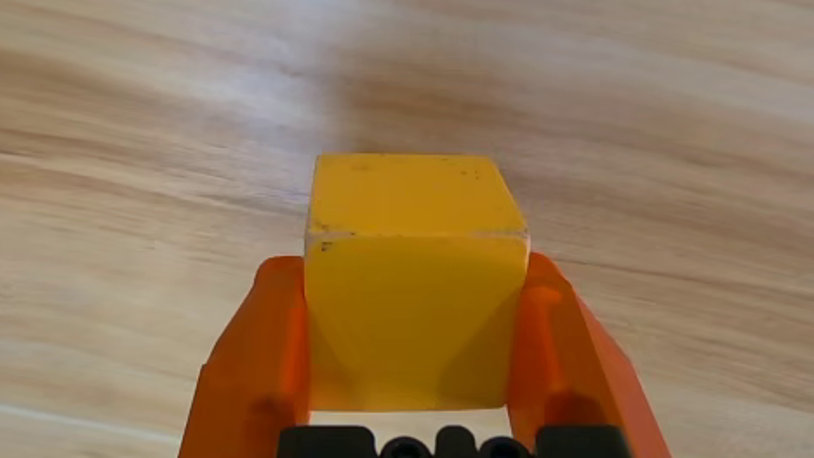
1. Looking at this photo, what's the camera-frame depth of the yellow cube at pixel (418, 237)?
I'd estimate 11.9 centimeters.
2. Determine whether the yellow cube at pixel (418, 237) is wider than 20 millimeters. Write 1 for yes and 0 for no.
1
